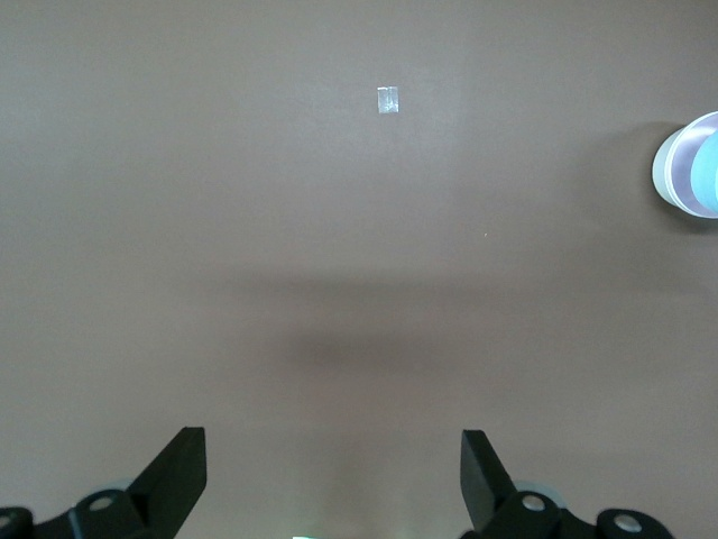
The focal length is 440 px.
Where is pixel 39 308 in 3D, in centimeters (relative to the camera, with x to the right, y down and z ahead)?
(-45.4, 4.8, 60.6)

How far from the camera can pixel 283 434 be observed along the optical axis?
63.3 centimetres

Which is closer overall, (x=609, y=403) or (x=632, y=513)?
(x=632, y=513)

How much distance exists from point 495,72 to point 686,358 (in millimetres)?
461

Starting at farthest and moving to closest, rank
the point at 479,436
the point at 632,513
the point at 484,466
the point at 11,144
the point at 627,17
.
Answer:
the point at 11,144
the point at 627,17
the point at 479,436
the point at 484,466
the point at 632,513

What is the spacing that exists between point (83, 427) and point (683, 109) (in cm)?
92.1

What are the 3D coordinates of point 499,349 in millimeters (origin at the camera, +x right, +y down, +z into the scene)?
(188, 103, 594)

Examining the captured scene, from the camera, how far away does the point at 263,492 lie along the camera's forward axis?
25.78 inches

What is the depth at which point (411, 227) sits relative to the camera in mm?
565

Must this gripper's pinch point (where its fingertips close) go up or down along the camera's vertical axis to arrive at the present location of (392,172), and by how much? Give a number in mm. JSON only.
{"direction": "up", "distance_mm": 191}

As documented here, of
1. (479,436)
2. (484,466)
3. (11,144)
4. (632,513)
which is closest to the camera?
(632,513)

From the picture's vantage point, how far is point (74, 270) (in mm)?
593

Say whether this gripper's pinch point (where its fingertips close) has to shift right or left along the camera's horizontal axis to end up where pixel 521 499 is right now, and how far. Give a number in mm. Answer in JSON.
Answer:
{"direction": "right", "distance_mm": 49}

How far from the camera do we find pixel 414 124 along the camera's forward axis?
538mm

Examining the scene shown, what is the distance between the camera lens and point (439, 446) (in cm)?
62.8

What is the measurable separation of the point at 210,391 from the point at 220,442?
0.273ft

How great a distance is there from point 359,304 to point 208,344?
0.724 ft

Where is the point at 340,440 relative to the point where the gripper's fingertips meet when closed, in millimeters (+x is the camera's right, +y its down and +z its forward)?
(-22, 180, 467)

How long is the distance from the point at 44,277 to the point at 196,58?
0.365 m

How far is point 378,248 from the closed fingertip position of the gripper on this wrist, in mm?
420

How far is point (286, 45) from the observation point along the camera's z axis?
524 millimetres

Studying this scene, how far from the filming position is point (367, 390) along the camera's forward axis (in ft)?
2.012

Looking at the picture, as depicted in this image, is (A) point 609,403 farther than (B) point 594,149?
Yes

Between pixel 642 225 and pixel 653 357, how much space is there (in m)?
0.184

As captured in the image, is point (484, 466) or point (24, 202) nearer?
point (484, 466)

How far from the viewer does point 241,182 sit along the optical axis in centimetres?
56.0

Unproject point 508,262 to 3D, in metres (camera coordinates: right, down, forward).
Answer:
(0.192, -0.016, 0.569)
